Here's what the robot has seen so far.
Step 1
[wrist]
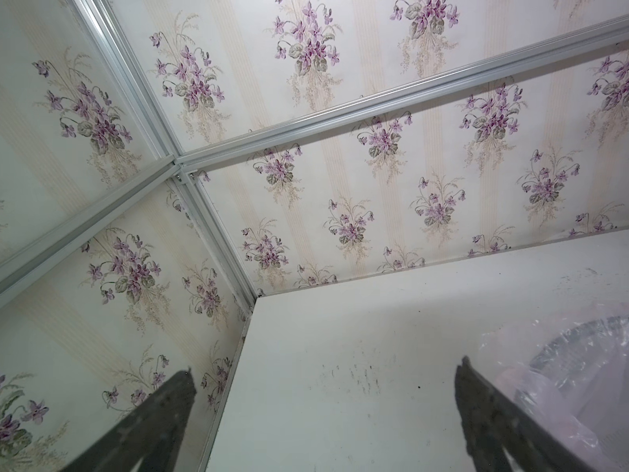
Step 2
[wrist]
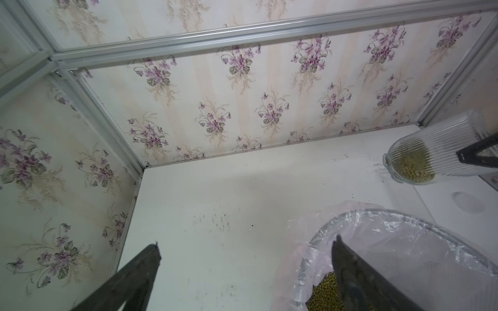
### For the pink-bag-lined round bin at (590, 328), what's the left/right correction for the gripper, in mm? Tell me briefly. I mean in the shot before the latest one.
Probably 189 mm to the right.

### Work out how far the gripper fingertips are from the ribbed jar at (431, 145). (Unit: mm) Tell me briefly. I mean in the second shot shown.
I'd put it at 338 mm.

